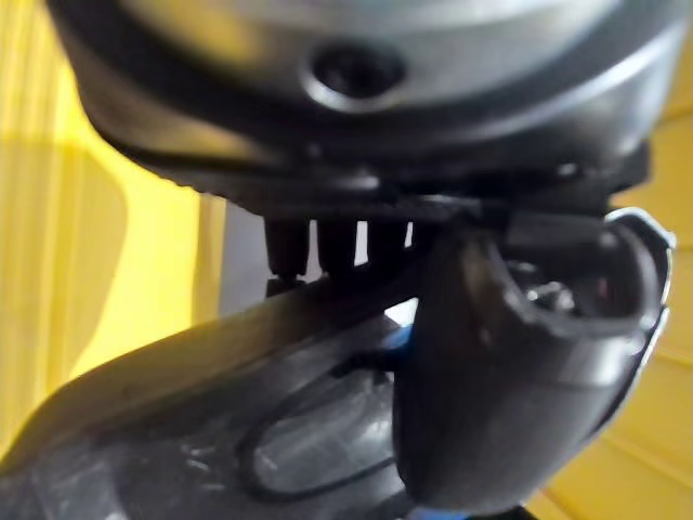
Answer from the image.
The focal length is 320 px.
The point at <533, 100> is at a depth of 4.3 centimetres.
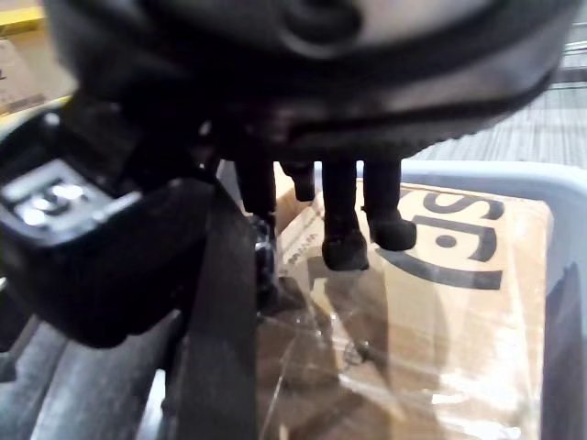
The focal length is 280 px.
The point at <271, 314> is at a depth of 12.5 centimetres.
